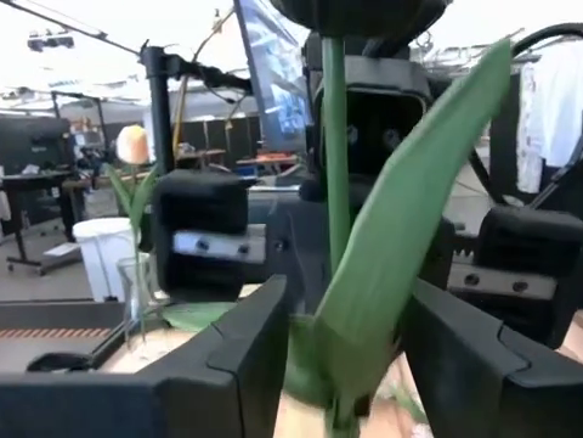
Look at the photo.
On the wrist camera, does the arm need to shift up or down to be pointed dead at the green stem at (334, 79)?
Up

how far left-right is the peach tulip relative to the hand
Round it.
21 cm left

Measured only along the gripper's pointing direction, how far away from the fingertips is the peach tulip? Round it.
35 cm

